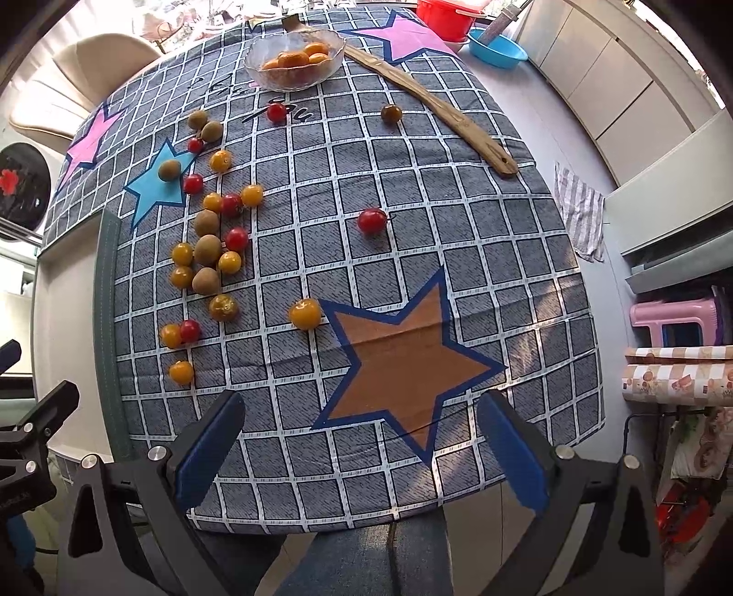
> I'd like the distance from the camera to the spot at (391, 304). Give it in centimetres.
24.9 centimetres
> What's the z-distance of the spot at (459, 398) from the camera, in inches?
9.3 inches
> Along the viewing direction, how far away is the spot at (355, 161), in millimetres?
270 millimetres
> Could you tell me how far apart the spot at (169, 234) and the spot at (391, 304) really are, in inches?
10.1 inches
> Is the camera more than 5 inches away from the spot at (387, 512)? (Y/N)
Y
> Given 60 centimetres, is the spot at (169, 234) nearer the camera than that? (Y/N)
Y
